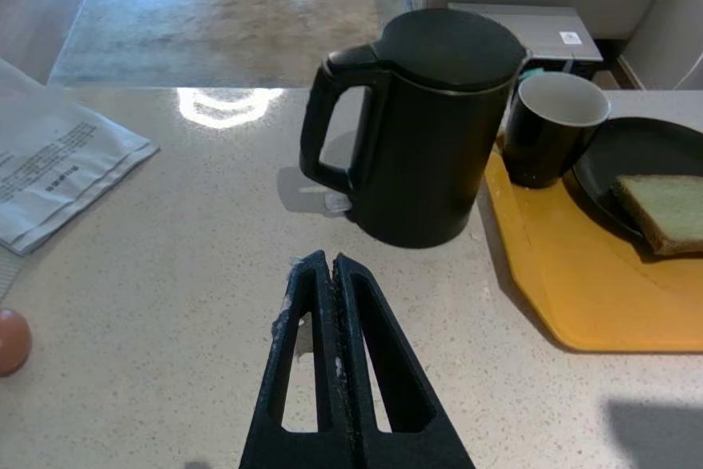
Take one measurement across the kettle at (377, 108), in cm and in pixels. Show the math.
True size ≈ 16.9 cm
Opposite edges: (313, 84), (490, 150)
Apparent size = √((490 − 313)² + (150 − 84)²) = 189 px
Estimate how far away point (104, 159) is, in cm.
62.3
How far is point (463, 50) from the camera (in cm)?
42.5
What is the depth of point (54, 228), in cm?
55.8
